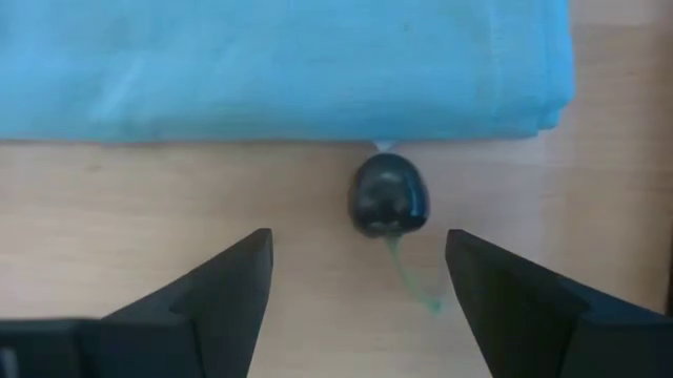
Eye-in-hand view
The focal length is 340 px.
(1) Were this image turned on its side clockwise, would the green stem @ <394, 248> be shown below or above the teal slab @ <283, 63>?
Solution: below
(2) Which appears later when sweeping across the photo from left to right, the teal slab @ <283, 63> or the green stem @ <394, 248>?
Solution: the green stem
